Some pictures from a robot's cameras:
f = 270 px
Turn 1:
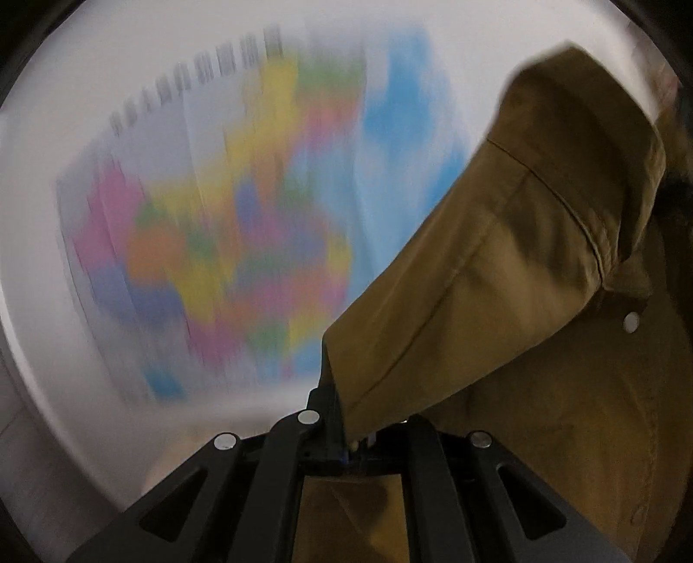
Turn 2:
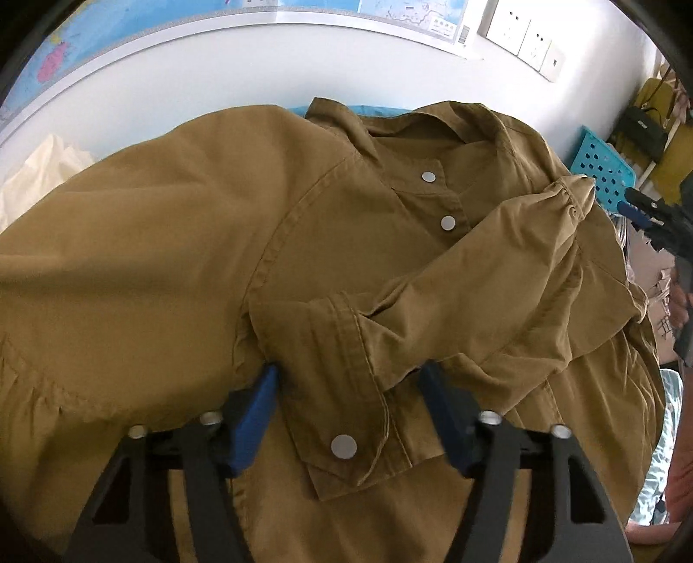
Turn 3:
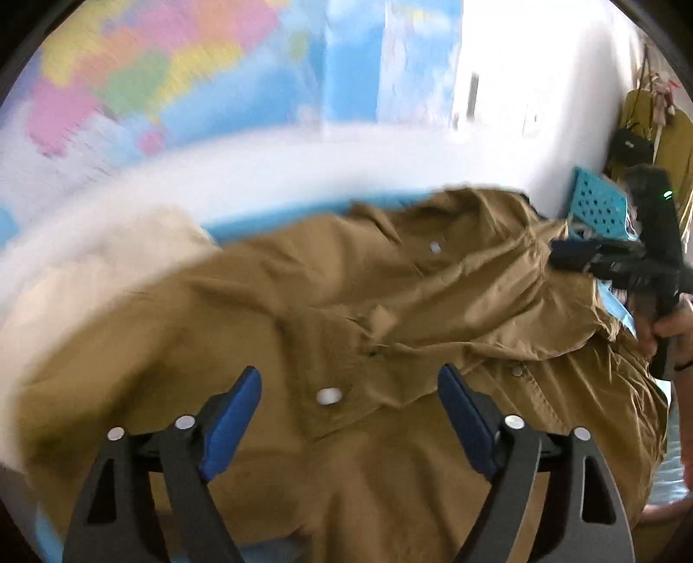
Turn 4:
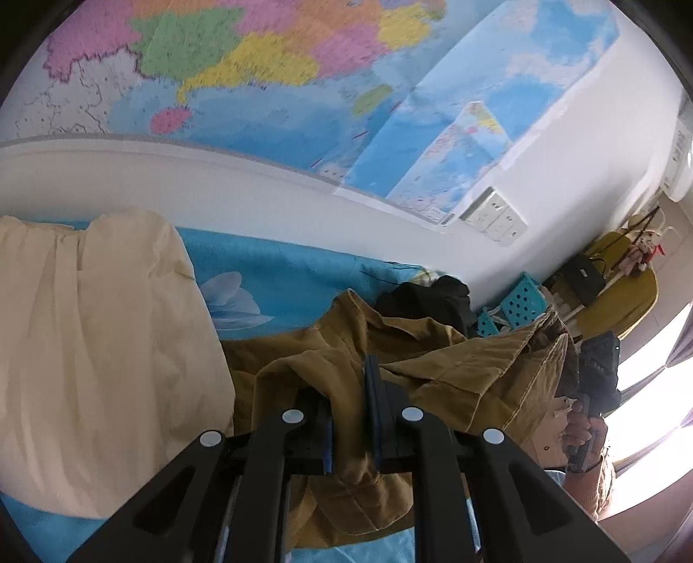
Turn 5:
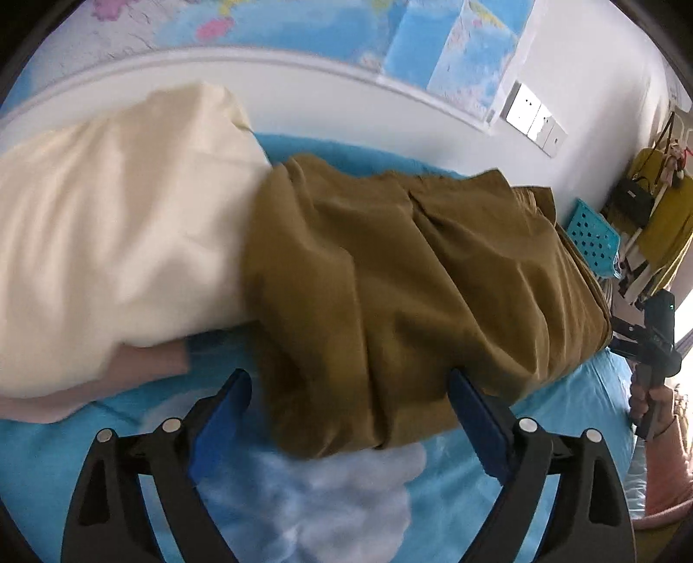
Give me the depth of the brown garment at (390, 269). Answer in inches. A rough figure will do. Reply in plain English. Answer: Relative to the camera, the brown garment at (390, 269) sits at a depth of 5 inches.
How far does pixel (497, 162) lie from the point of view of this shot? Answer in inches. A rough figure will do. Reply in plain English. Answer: Relative to the camera, pixel (497, 162) sits at a depth of 16 inches.
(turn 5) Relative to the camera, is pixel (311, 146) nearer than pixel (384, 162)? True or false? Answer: True
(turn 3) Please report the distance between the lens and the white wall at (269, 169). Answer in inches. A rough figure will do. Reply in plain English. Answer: The white wall at (269, 169) appears at a camera distance of 12 inches.
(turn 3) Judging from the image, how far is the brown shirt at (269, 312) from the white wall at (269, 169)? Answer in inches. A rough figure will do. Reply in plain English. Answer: The distance from the brown shirt at (269, 312) to the white wall at (269, 169) is 8 inches.
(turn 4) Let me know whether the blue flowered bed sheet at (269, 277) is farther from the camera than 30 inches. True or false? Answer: False
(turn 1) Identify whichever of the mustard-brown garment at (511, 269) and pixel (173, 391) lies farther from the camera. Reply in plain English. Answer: Between the mustard-brown garment at (511, 269) and pixel (173, 391), the one lying at greater depth is pixel (173, 391).
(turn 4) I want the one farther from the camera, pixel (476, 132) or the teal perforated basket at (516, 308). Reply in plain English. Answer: Of the two, pixel (476, 132) and the teal perforated basket at (516, 308), the farther is the teal perforated basket at (516, 308).
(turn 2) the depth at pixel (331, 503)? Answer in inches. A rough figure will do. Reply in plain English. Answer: Pixel (331, 503) is at a depth of 4 inches.
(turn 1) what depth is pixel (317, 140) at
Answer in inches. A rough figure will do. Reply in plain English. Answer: From the lens, pixel (317, 140) is about 14 inches away.
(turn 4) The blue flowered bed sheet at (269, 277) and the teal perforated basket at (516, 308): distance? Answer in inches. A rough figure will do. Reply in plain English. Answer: The estimated distance from the teal perforated basket at (516, 308) to the blue flowered bed sheet at (269, 277) is 34 inches.
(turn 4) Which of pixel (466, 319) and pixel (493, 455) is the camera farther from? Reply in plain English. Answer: Comparing pixel (466, 319) with pixel (493, 455), the object at greater depth is pixel (466, 319).
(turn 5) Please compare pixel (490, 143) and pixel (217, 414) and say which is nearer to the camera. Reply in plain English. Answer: Between pixel (490, 143) and pixel (217, 414), the one more in the foreground is pixel (217, 414).
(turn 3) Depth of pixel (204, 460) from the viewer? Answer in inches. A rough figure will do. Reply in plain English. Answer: The depth of pixel (204, 460) is 2 inches.
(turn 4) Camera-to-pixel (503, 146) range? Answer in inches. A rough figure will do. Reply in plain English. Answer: The distance between the camera and pixel (503, 146) comes out to 12 inches.
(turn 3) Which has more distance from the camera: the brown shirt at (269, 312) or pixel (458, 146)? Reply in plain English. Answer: Looking at pixel (458, 146) and the brown shirt at (269, 312), the one further back is pixel (458, 146).
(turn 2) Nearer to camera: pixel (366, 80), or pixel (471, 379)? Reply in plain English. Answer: Out of pixel (366, 80) and pixel (471, 379), closest to the camera is pixel (471, 379).
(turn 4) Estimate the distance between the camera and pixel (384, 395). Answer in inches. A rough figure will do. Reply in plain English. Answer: The camera sees pixel (384, 395) at a depth of 4 inches.
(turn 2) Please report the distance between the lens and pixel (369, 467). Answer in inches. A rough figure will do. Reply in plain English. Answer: The range from the camera to pixel (369, 467) is 4 inches.
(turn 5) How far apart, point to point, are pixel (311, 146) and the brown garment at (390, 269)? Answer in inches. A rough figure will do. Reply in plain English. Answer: In the real scene, pixel (311, 146) and the brown garment at (390, 269) are separated by 10 inches, point to point.
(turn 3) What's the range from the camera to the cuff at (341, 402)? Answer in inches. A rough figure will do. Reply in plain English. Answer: In camera coordinates, the cuff at (341, 402) has a depth of 7 inches.
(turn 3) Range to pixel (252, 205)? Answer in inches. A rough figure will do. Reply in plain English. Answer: Relative to the camera, pixel (252, 205) sits at a depth of 13 inches.
